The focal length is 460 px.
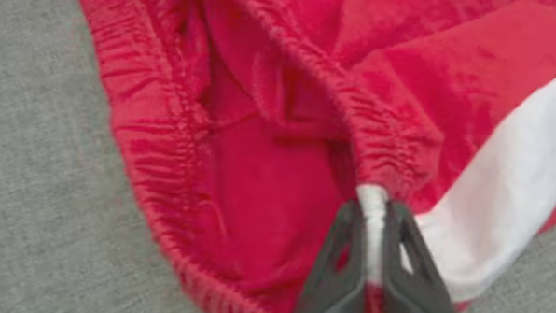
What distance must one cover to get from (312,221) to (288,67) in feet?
0.148

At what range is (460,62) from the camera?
13.1 cm

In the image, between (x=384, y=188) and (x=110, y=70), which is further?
(x=110, y=70)

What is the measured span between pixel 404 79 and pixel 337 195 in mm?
40

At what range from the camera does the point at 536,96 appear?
4.84 inches

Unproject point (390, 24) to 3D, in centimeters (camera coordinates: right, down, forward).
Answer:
(3.7, -4.3, 14.7)

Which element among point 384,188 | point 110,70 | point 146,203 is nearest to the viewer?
point 384,188

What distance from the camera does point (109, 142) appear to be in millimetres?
139

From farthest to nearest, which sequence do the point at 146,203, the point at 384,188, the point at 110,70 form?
the point at 110,70
the point at 146,203
the point at 384,188

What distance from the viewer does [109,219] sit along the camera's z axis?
5.06 inches

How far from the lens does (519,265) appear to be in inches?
5.18

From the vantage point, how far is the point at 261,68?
13.9 cm

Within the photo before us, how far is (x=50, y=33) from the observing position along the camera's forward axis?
0.152m

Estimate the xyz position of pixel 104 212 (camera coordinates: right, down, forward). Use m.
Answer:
(-0.045, 0.015, 0.129)

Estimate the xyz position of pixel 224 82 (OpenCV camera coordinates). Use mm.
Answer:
(-16, -23, 151)

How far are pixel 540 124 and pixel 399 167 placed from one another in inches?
1.85

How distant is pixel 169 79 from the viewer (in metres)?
0.147

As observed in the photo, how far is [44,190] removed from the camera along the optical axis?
0.429 feet

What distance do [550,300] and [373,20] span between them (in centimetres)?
10.7

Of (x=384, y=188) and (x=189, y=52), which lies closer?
(x=384, y=188)

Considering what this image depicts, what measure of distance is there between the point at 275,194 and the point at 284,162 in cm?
1.0

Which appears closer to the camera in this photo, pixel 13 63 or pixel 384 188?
pixel 384 188

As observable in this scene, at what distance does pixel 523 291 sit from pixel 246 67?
0.363 feet
